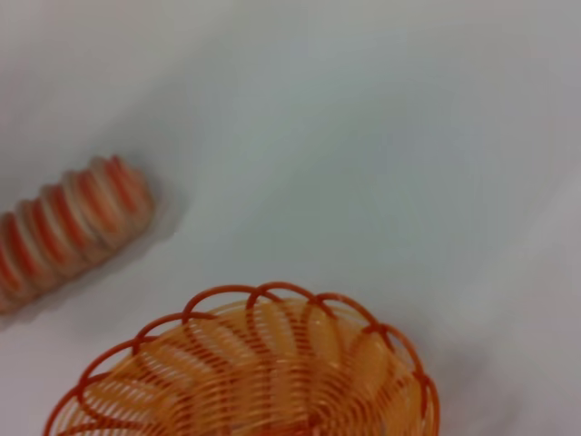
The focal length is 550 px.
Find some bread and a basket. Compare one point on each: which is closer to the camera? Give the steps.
Bread: pixel (64, 228), depth ≈ 34.4 cm
Basket: pixel (264, 364), depth ≈ 28.1 cm
Compare the depths: 28.1 < 34.4
Closer to the camera: basket
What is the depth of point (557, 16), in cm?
34.8
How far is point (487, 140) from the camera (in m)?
0.320
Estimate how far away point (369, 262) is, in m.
0.304
